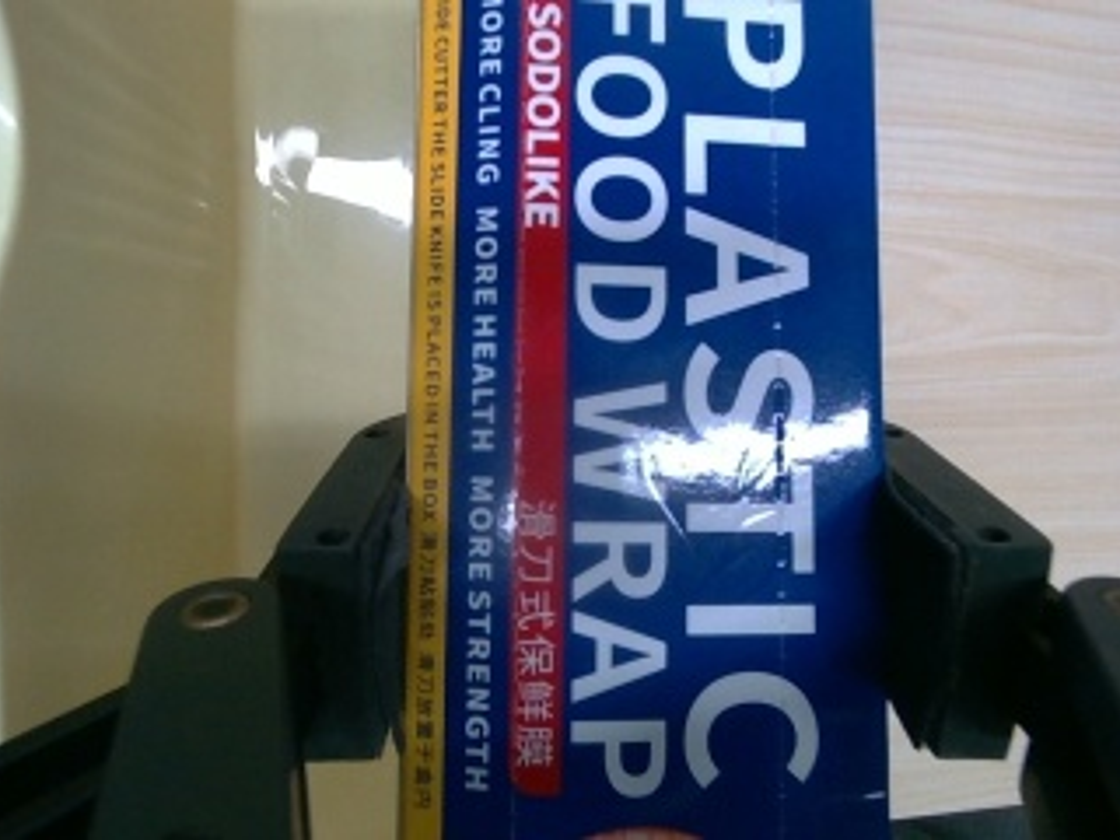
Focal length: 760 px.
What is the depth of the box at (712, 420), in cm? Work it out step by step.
Physical span ~ 5.4 cm
Edges: (411, 420), (880, 420)
Span in pixels = 880 - 411 = 469 px
Distance from the camera = focal length * physical span / span in pixels = 760 * 5.4 / 469 = 8.8 cm
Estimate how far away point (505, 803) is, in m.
0.080
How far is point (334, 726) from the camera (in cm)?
7.5
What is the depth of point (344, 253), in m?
0.282
